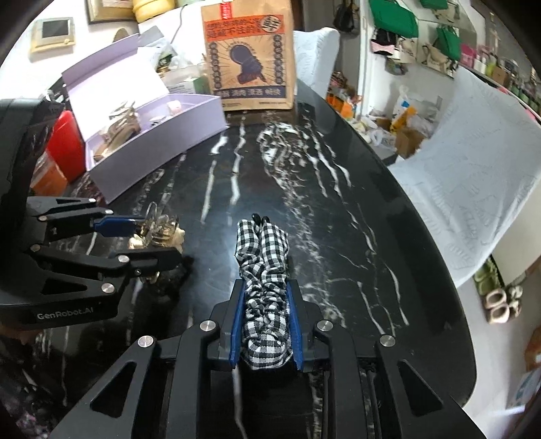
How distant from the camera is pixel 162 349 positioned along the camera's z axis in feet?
0.208

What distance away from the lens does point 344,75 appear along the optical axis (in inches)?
67.91

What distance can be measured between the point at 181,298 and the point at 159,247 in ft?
0.138

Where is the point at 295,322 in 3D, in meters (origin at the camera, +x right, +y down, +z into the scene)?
(0.012, 0.038, 0.080)

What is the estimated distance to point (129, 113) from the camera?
10.68 inches

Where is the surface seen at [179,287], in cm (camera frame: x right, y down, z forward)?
(-6.7, 4.4, 14.7)

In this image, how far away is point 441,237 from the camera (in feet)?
1.419

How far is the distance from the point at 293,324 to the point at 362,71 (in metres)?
2.124

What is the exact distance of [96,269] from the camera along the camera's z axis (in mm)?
84

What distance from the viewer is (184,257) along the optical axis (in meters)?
0.163

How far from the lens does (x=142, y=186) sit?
23.5 cm

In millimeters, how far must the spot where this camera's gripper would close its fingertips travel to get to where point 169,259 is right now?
71

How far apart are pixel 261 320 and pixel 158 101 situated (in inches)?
19.44

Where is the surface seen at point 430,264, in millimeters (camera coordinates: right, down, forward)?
(139, 29, 135)

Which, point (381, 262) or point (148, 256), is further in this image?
point (381, 262)

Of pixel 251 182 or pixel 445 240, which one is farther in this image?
pixel 445 240

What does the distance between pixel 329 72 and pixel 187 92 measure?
1.465 ft

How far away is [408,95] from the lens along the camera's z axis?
1.274 metres

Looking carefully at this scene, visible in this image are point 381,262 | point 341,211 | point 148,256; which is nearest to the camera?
point 148,256

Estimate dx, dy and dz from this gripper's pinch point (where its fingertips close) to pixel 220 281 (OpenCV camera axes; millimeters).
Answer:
(-35, 1, 19)

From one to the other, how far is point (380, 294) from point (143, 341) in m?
0.145

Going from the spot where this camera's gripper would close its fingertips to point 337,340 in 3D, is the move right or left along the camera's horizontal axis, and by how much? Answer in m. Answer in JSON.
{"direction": "right", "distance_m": 0.025}

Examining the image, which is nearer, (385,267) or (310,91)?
(385,267)

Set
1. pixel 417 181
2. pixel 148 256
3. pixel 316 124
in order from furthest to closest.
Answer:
pixel 417 181
pixel 316 124
pixel 148 256

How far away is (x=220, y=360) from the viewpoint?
63mm

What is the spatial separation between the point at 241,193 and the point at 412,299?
0.180 meters

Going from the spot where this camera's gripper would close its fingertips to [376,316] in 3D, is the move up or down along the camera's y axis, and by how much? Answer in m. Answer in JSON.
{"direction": "down", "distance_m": 0.022}
